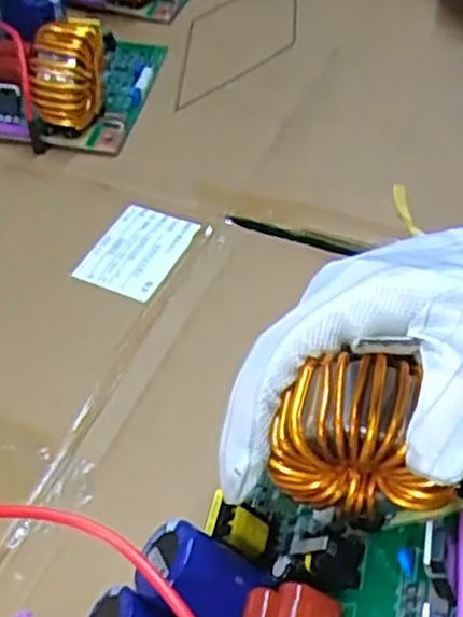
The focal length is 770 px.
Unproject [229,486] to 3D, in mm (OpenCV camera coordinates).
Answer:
(0, 58, 249)

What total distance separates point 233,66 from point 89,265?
27.9cm

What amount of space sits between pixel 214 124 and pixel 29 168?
0.420 ft

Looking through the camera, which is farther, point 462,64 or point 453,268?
point 462,64

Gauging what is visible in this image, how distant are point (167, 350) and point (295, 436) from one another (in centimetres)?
18.6

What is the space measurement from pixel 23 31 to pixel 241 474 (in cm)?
43.4

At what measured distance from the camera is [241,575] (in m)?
0.281

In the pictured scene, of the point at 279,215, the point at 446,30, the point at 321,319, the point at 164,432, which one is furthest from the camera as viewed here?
the point at 446,30

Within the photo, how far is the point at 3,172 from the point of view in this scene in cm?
51.1

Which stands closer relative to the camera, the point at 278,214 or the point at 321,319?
the point at 321,319

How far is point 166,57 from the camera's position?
1.942 ft

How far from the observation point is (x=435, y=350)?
0.804 ft

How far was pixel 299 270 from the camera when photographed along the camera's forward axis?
0.452 m

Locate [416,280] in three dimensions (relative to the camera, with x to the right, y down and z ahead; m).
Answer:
(0.063, -0.010, 0.263)

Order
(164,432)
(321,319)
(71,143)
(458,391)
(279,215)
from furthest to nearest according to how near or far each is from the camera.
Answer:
(71,143) → (279,215) → (164,432) → (321,319) → (458,391)

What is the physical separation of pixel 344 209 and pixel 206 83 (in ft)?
0.856

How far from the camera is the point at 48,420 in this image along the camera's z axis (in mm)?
385

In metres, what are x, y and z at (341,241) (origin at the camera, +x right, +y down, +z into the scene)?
(0.066, -0.040, 0.462)

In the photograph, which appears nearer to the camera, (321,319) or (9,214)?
(321,319)

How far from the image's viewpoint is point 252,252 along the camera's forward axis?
46.1cm

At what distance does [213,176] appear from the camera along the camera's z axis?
49.7 cm

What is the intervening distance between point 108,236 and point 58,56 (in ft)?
0.386

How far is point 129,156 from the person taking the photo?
514 mm
